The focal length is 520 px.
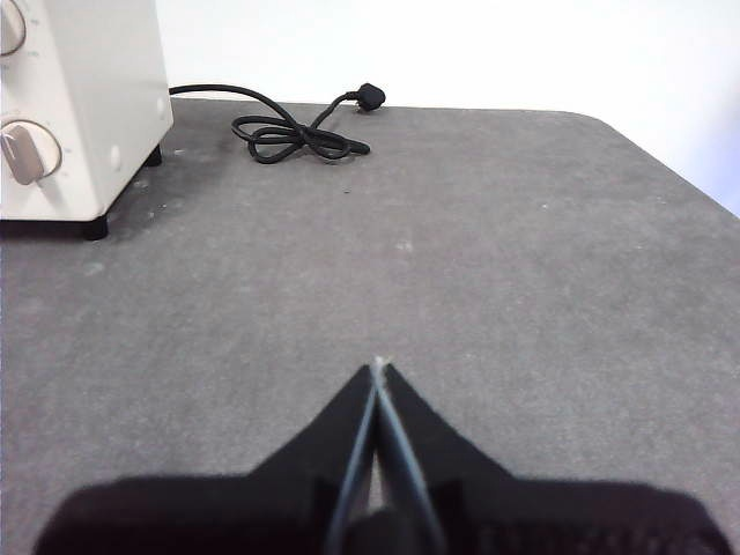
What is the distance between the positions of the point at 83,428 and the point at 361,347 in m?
0.150

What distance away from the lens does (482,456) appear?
86mm

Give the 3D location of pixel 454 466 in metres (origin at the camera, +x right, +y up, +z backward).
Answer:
(0.012, -0.030, -0.081)

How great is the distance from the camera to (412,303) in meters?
0.358

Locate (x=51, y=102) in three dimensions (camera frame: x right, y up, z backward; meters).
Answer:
(-0.198, 0.105, -0.316)

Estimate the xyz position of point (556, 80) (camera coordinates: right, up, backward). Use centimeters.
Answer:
(24.9, 27.5, -73.6)

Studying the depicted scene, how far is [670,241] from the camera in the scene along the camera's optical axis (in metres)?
0.459

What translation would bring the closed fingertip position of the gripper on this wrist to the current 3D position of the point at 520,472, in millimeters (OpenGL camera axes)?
(68, -69, -118)

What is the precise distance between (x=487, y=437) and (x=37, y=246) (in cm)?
34.2

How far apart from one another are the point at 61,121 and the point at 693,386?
0.415 m

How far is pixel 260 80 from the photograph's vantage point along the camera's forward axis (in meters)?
0.714

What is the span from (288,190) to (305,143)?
88 mm

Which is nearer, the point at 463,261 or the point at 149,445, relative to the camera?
the point at 149,445

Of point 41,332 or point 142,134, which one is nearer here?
point 41,332

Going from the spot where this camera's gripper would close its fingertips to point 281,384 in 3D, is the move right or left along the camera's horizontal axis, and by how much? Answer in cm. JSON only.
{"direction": "left", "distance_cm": 5.4}

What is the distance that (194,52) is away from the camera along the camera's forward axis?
691mm

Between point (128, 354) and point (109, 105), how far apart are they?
18.7 centimetres

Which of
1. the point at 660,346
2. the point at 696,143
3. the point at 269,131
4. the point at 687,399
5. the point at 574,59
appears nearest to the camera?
the point at 687,399

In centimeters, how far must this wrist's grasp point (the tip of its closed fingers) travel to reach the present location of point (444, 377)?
17.4

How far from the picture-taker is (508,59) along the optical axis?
2.351ft

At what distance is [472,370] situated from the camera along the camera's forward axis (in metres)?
0.307

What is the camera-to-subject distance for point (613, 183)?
563 mm

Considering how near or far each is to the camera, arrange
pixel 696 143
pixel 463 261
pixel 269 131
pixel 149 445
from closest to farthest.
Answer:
pixel 149 445 → pixel 463 261 → pixel 269 131 → pixel 696 143

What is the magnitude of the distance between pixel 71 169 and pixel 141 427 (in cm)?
18.7

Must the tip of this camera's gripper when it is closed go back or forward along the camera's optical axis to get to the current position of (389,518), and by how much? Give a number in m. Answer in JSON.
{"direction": "back", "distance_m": 0.030}

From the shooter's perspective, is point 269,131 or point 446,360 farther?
point 269,131

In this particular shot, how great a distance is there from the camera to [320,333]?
12.80 inches
